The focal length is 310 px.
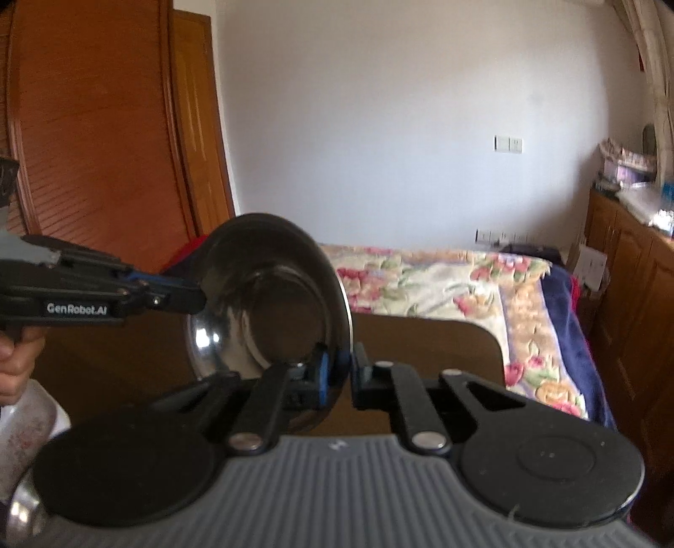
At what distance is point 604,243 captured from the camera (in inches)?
47.81

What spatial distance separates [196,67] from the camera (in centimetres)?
155.1

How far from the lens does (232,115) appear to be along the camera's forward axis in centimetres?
193.8

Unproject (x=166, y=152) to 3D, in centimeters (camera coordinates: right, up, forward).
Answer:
(-70.4, 49.6, 103.1)

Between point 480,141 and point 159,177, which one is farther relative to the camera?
point 480,141

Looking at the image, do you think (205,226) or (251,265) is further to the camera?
(205,226)

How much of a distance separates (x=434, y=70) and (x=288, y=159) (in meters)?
1.12

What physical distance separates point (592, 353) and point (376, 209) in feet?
5.24

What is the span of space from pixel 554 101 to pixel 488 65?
43.5 cm

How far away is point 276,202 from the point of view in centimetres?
218.8

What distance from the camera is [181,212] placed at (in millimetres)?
1175

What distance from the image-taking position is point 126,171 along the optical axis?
0.87m

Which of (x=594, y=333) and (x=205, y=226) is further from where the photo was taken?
(x=205, y=226)

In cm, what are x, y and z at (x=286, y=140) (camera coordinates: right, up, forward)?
(-36.5, 90.9, 192.0)

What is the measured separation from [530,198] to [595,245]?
0.50m

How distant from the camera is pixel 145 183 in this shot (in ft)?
3.16

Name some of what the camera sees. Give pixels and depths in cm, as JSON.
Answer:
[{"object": "bowl", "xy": [268, 304], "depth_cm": 18.0}, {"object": "wooden door", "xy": [105, 148], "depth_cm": 75.8}]

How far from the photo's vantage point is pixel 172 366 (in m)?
0.28
